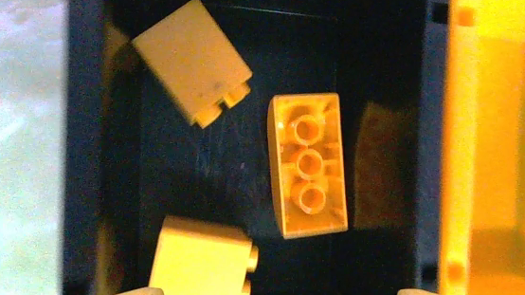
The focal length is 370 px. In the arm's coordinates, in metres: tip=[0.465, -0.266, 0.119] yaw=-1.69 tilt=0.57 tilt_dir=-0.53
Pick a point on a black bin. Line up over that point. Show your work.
Black bin: pixel (87, 130)
Where the gripper would land: (241, 237)
Error right in the picture ≈ -0.050 m
Error up in the picture ≈ 0.039 m
Picture right, in the arm's axes = (cos(yaw), sin(yaw)) = (cos(-1.69), sin(-1.69)) = (-0.119, -0.993)
Picture up, in the arm's axes = (-sin(yaw), cos(yaw)) = (0.993, -0.119)
Move = error right × picture right + error up × picture up = -0.050 × (-0.119, -0.993) + 0.039 × (0.993, -0.119) = (0.045, 0.045) m
Goal = tip + move = (0.465, -0.266) + (0.045, 0.045) = (0.510, -0.221) m
Distance to move = √(0.045² + 0.045²) = 0.064 m
Lined up already (within 0.02 m)? 0.064 ≥ 0.02, so no
